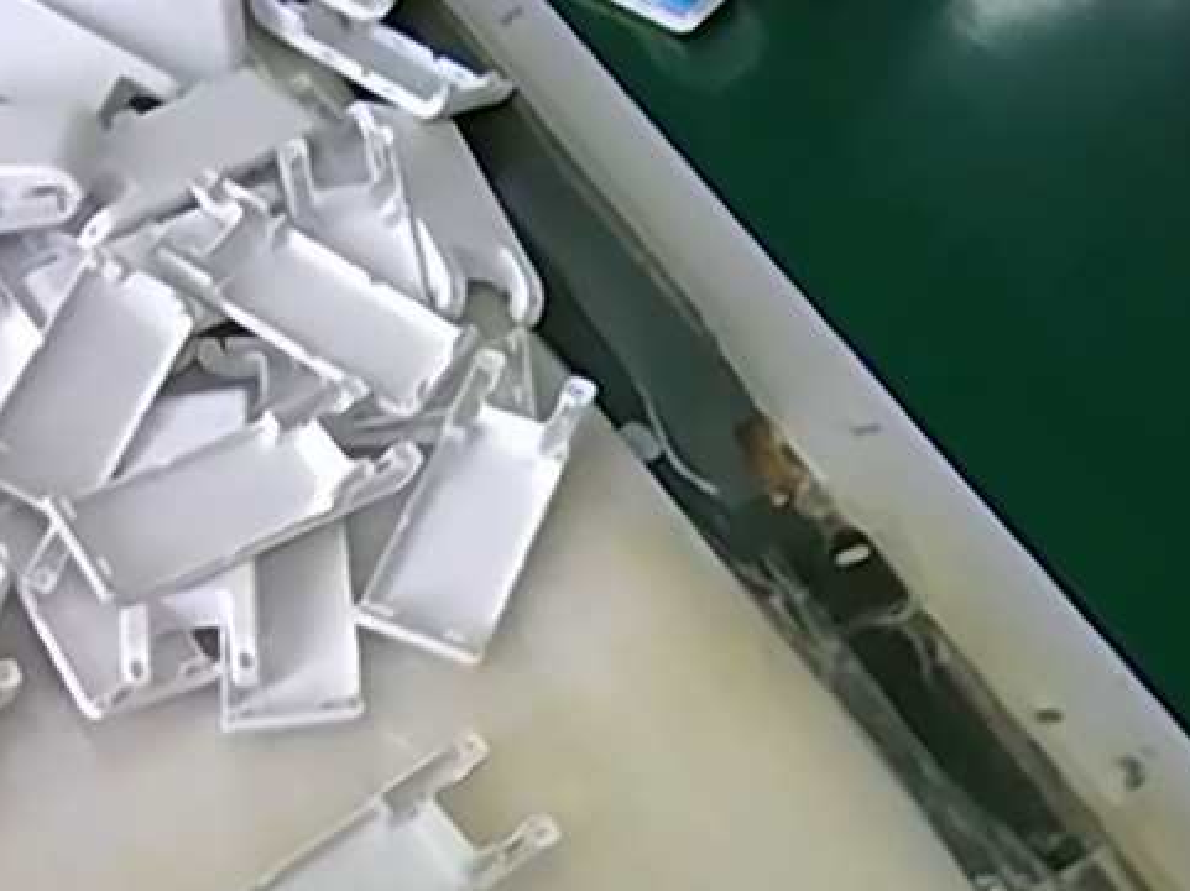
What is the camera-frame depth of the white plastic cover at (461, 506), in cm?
49.0
